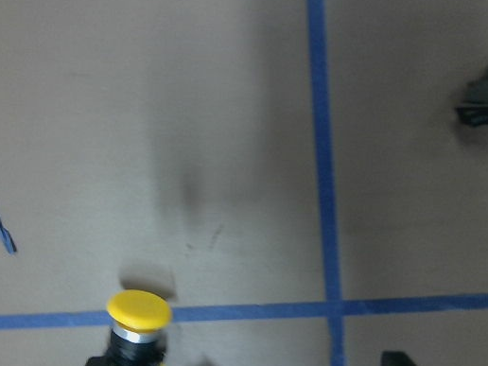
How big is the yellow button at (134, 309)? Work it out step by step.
True span ≈ 3.8 cm
Edges: (108, 302), (170, 320)
Span in the image = √((170 − 108)² + (320 − 302)²) = 65 px
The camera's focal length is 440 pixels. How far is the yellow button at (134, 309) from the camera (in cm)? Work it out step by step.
Depth = focal length × true span / span in the image = 440 × 3.8 / 65 = 25.7 cm
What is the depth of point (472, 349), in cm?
27.3
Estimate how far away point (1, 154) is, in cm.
27.5
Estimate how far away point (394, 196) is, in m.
0.263
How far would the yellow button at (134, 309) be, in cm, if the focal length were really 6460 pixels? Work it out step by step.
Depth = focal length × true span / span in the image = 6460 × 3.8 / 65 = 377.7 cm
